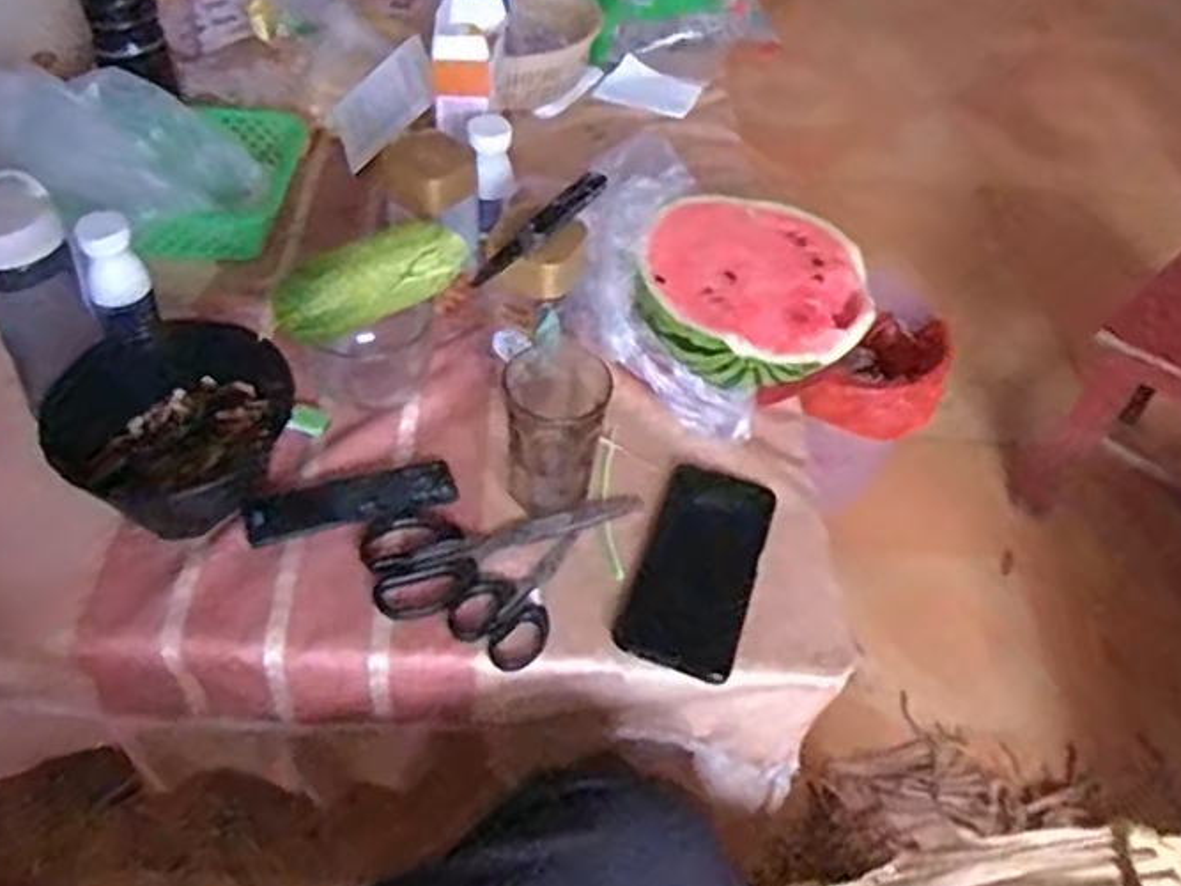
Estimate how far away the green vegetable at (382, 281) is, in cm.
74.2
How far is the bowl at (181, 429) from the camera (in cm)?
73.9
